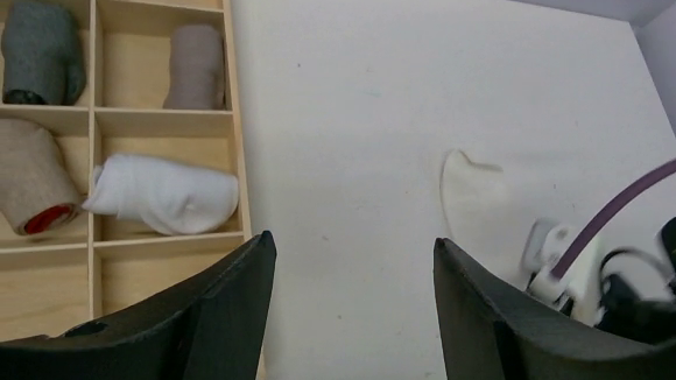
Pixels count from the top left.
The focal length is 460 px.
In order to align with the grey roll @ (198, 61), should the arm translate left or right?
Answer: left
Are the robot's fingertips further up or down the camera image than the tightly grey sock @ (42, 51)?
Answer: Down.
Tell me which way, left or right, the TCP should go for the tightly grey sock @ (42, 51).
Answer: left
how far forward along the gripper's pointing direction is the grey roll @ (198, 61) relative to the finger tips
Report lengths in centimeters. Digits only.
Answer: 26.2
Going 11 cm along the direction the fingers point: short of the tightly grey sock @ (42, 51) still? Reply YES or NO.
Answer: YES.
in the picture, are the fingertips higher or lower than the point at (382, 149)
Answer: Lower.
